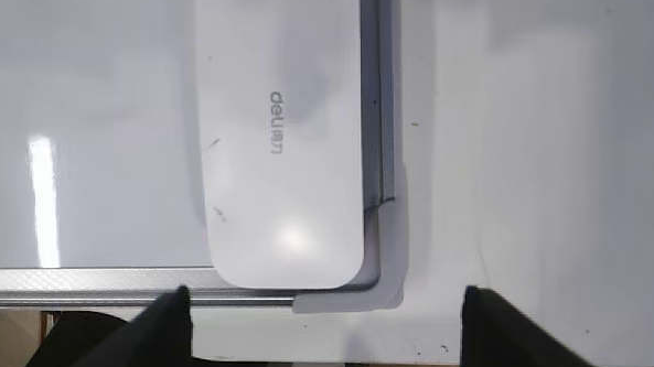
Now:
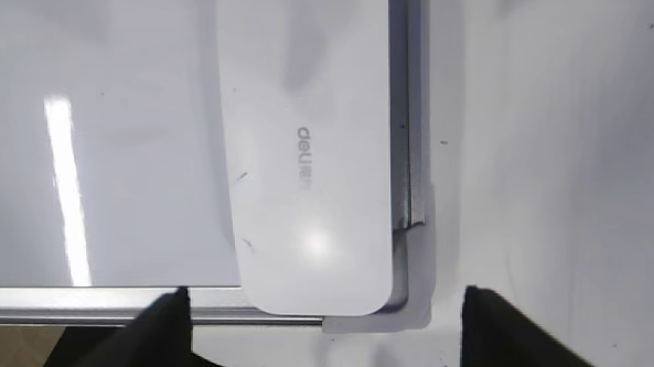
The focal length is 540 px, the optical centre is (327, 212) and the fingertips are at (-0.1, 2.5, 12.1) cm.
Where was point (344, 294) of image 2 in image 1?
[315, 264]
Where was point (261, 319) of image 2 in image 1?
[231, 299]
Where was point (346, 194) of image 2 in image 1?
[318, 159]
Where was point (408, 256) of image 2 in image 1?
[380, 232]
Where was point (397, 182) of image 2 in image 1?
[369, 157]
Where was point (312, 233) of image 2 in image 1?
[283, 202]
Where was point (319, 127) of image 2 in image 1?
[293, 92]
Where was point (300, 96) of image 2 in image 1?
[274, 65]
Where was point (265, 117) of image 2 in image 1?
[238, 82]
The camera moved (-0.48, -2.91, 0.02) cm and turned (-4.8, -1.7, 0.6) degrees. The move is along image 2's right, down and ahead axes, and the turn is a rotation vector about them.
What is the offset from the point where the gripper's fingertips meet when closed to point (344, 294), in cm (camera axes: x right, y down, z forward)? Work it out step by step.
Same point in image 1: (315, 264)
Lens distortion: small
With the camera's turn undone = (315, 264) rotated by (4.8, 1.7, -0.6) degrees = (331, 219)
Disparity in y = 219 - 294 = -75 px
Pixels from centre = 219 - 212 = 7 px
Depth = (focal length × move down - pixels from centre × move ahead) / disparity = (540 × (-2.91) - 7 × 0.02) / (-75) = (-1571.4 - 0.14) / (-75) = -1571.54 / (-75) = 21.0 cm
Right of the camera = (x - centre x) × depth / focal length = (344 - 327) × 21.0 / 540 = 0.7 cm
Down from the camera = (y - centre y) × depth / focal length = (294 - 212) × 21.0 / 540 = 3.2 cm
From the fingertips = (right, down, depth) - fingertips = (0.7, 3.2, 21.0) - (-0.1, 2.5, 12.1) = (0.8, 0.7, 8.9) cm
If I closed now, would that point be between the fingertips? no
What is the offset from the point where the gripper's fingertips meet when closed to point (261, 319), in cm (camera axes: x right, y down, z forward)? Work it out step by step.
Same point in image 1: (231, 299)
Lens distortion: small
With the camera's turn undone = (231, 299) rotated by (4.8, 1.7, -0.6) degrees = (249, 254)
Disparity in y = 254 - 319 = -65 px
Pixels from centre = 254 - 212 = 42 px
Depth = (focal length × move down - pixels from centre × move ahead) / disparity = (540 × (-2.91) - 42 × 0.02) / (-65) = (-1571.4 - 0.84) / (-65) = -1572.24 / (-65) = 24.2 cm
Right of the camera = (x - centre x) × depth / focal length = (261 - 327) × 24.2 / 540 = -3.0 cm
Down from the camera = (y - centre y) × depth / focal length = (319 - 212) × 24.2 / 540 = 4.8 cm
From the fingertips = (right, down, depth) - fingertips = (-3.0, 4.8, 24.2) - (-0.1, 2.5, 12.1) = (-2.9, 2.3, 12.1) cm
If I closed now, would that point be between the fingertips? no
